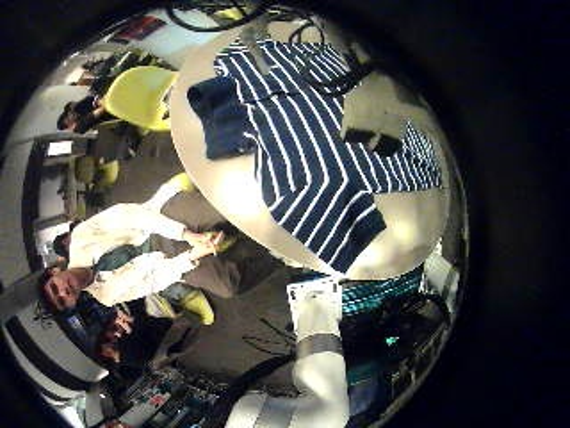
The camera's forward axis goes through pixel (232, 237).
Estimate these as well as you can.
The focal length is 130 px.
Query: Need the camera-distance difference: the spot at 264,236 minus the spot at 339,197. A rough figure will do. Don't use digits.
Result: Seven centimetres.
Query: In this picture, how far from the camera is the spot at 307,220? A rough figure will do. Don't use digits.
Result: Twenty centimetres.
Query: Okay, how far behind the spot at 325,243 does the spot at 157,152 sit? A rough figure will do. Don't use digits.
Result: One hundred four centimetres.
